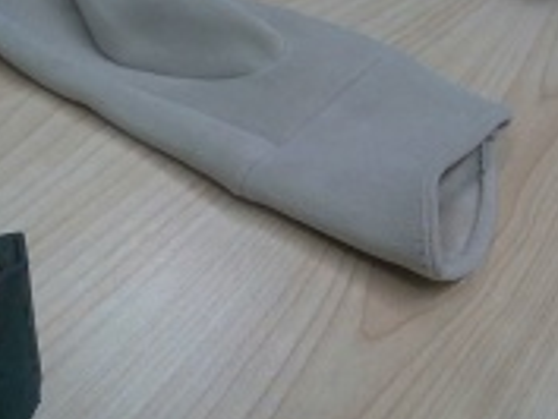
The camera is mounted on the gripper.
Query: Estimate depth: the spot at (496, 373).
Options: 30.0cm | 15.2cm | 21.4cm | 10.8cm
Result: 15.2cm
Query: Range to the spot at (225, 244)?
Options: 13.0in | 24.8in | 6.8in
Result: 6.8in
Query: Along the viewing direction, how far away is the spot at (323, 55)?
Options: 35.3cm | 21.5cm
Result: 21.5cm
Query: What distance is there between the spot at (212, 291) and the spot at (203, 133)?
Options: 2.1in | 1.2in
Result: 2.1in
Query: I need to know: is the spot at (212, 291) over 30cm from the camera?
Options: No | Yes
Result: No
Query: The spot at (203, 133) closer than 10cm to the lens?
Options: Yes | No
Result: No
